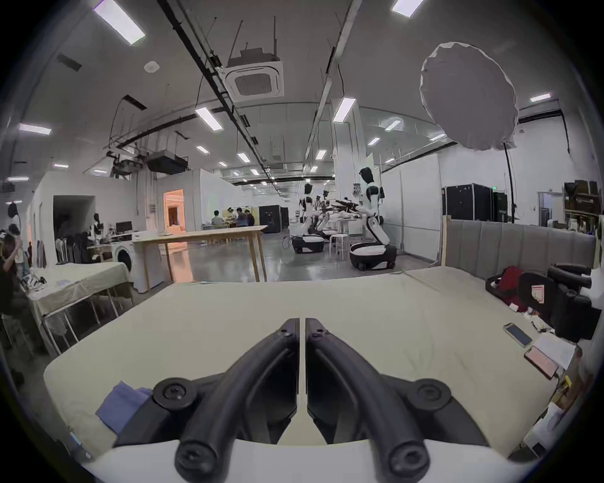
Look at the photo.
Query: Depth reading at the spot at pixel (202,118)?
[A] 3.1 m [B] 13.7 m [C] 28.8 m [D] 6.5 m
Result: A
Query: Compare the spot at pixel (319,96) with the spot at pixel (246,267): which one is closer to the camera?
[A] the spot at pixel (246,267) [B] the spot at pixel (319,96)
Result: A
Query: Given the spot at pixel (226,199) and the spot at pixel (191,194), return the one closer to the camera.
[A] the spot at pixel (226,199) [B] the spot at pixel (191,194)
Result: B
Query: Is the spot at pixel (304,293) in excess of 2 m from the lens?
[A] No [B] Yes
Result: A
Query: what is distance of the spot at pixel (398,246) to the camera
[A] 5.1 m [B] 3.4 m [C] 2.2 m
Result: B
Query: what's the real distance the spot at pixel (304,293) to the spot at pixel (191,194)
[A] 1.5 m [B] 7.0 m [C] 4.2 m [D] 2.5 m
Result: B
